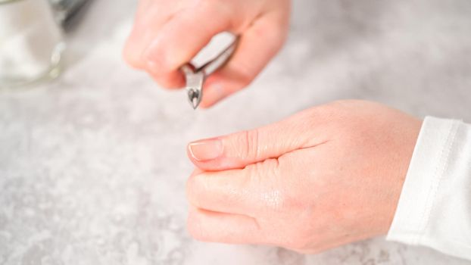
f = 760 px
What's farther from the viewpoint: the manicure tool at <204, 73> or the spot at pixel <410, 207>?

The manicure tool at <204, 73>.

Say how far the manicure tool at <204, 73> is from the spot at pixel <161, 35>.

2.5 centimeters.

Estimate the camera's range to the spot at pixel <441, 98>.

34.9 centimeters.

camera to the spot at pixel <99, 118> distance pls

35.0 centimeters.

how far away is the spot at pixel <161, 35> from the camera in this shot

31.5 centimeters.

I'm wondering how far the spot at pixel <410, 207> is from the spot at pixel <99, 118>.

15.3 centimeters.

